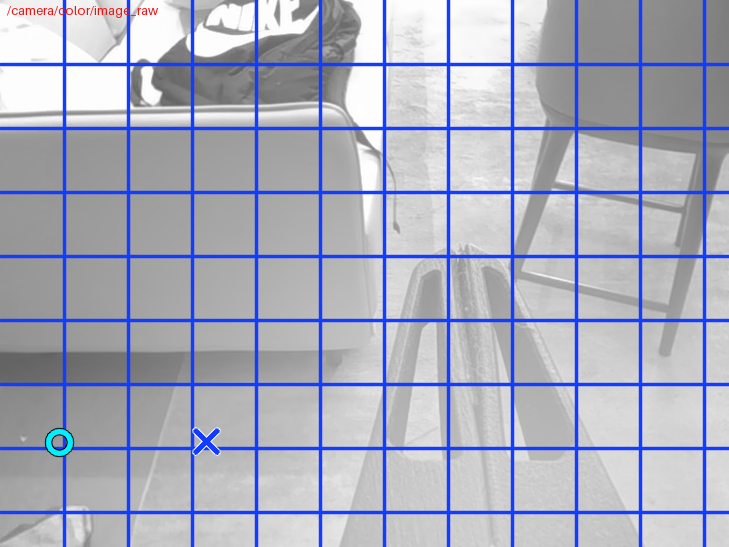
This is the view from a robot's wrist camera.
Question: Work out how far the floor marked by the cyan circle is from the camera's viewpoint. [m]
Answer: 1.262

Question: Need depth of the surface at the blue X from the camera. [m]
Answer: 1.228

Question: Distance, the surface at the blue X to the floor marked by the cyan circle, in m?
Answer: 0.302

